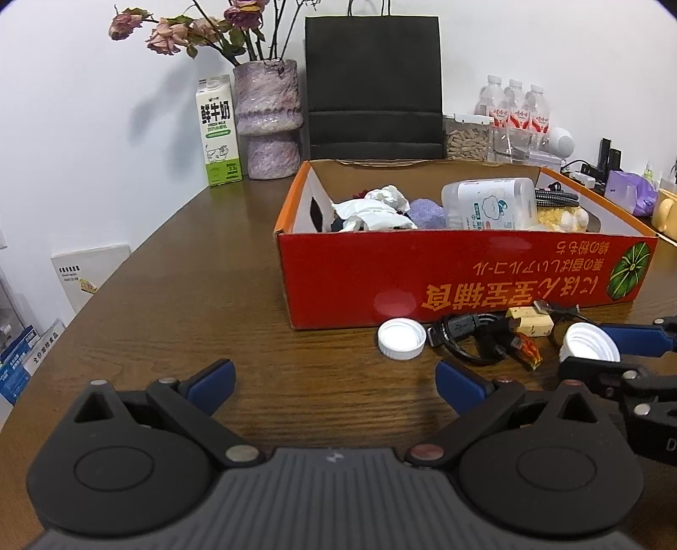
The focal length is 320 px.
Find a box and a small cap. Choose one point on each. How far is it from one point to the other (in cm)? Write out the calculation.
Box: at (466, 275), depth ≈ 18.8 cm
Small cap: at (401, 339), depth ≈ 19.1 cm
Difference in the image plane ≈ 5.7 cm
Depth difference = 19.1 - 18.8 = 0.3 cm
Distance = √(difference in the image plane² + depth difference²) = √(5.7² + 0.3²) = 5.7 cm
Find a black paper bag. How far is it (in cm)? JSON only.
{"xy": [375, 85], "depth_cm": 50.6}
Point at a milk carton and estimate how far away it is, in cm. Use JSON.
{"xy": [218, 136], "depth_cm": 56.4}
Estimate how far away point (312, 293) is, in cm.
19.7
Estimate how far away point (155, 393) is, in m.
0.081
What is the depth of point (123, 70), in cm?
53.2
